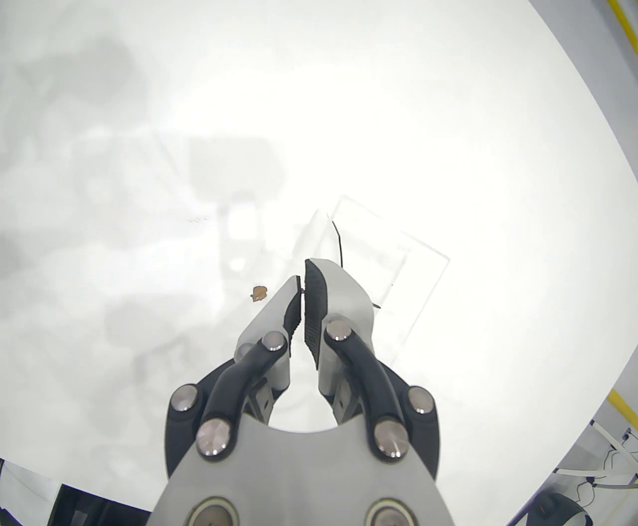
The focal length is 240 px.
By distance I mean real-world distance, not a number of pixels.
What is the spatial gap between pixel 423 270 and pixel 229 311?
17.6 cm

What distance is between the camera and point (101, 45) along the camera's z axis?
0.462 feet

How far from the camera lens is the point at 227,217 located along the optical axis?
0.589 feet

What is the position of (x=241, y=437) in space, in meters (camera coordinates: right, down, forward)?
(-0.016, 0.042, 0.058)

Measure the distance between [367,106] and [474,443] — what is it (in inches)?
15.39

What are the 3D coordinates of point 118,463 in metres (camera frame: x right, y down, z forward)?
(-0.160, 0.168, 0.196)

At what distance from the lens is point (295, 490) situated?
0.050 meters

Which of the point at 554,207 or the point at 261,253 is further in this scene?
the point at 554,207

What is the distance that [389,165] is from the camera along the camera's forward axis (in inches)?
7.80

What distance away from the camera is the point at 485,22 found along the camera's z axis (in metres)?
0.189

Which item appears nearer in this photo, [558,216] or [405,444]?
[405,444]

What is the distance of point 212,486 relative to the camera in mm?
51

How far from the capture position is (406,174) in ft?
0.666

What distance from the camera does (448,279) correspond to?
232 millimetres

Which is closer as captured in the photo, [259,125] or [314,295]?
[314,295]

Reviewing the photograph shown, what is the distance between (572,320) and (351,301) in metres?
0.386

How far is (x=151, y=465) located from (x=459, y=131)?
0.397m
